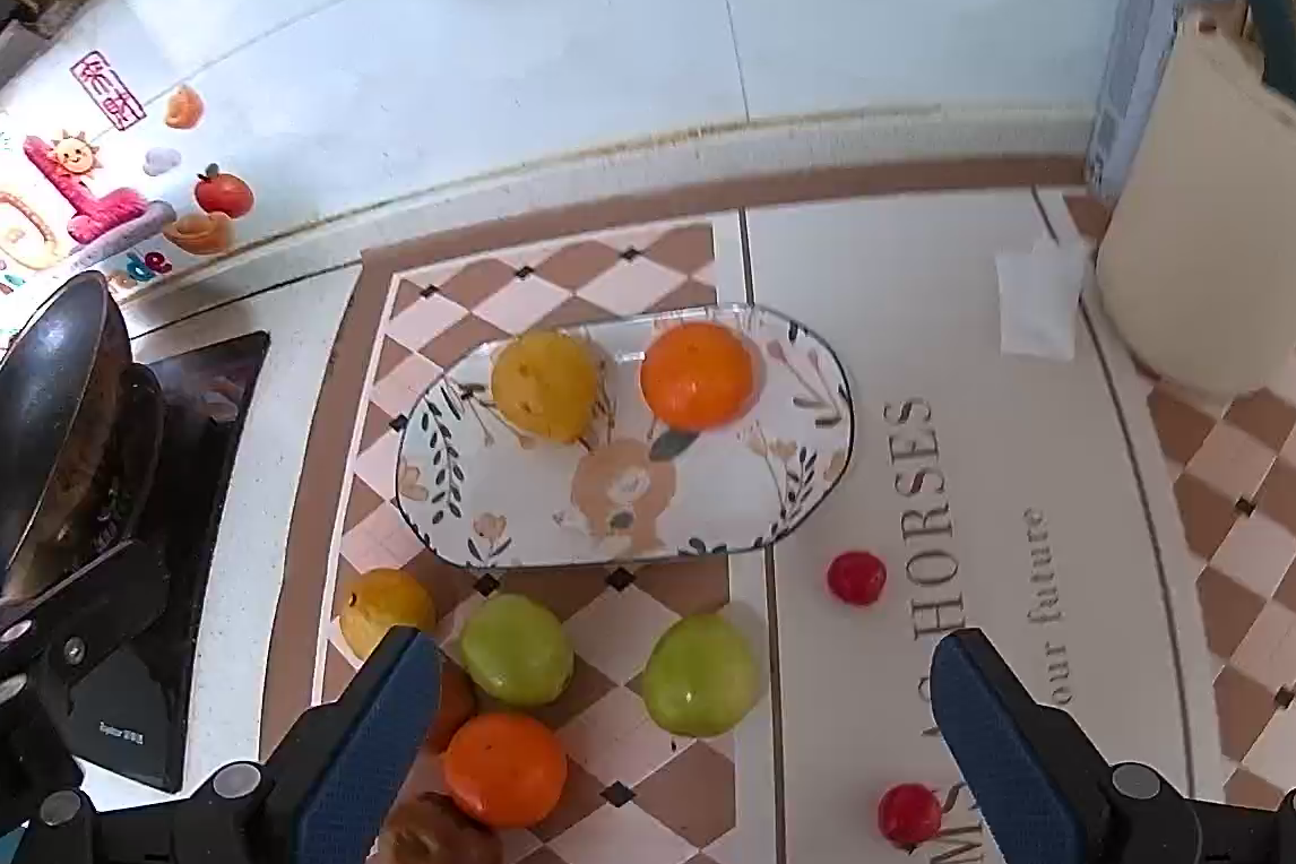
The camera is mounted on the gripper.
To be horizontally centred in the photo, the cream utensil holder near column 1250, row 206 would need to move left.
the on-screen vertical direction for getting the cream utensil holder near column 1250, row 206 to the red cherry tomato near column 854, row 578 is down
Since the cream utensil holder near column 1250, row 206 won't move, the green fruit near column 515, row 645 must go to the right in the image to meet it.
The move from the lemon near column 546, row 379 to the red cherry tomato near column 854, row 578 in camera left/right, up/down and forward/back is 6.4 in to the right, 4.1 in down and 1.7 in back.
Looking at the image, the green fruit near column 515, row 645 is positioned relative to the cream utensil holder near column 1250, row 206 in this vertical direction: down.
